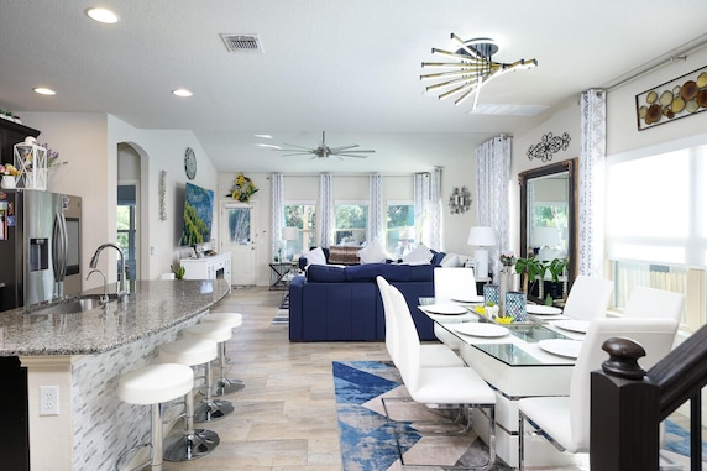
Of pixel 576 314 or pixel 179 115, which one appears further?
pixel 179 115

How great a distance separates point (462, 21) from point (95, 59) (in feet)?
8.40

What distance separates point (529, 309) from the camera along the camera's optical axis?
302 cm

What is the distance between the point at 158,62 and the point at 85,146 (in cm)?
200

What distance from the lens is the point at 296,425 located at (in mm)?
2745

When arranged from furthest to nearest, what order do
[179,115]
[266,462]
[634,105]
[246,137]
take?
[246,137] → [179,115] → [634,105] → [266,462]

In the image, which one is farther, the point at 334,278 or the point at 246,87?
the point at 334,278

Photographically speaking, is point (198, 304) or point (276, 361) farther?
point (276, 361)

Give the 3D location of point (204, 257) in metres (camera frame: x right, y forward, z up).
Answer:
(-2.56, 6.94, -0.38)

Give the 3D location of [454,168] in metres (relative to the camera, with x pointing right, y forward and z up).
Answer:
(2.01, 8.20, 1.33)

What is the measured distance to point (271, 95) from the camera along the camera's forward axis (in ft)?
12.3

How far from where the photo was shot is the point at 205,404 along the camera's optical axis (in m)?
2.87

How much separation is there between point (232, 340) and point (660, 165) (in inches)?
175

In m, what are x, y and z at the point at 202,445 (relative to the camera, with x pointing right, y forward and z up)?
(-0.92, 2.44, -1.27)

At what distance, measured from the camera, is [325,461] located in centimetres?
234

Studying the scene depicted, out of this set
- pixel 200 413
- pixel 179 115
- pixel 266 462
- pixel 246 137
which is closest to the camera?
pixel 266 462

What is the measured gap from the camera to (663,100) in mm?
3167

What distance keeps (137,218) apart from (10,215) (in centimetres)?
215

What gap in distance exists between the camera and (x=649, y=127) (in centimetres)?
331

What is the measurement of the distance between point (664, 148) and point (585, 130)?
808mm

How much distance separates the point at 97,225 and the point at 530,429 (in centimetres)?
447

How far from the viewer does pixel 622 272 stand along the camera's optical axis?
371cm

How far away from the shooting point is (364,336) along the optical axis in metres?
4.77
